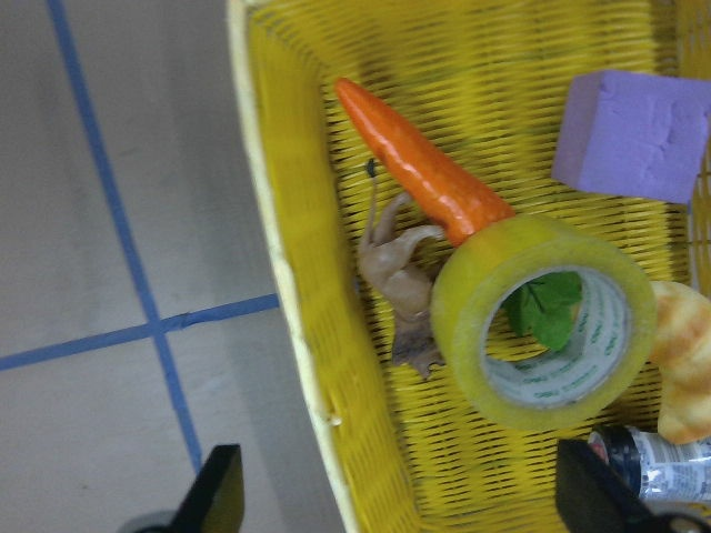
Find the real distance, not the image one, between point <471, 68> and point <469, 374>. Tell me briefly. Somewhere around 18.4 cm.
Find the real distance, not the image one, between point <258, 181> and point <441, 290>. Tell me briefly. Somewhere around 11.8 cm.
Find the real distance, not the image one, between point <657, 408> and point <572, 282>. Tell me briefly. Somewhere around 13.5 cm.
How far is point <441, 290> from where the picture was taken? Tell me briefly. 29.2 cm from the camera.
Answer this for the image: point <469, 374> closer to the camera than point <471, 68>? Yep
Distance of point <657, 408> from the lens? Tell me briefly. That's 35.5 cm.
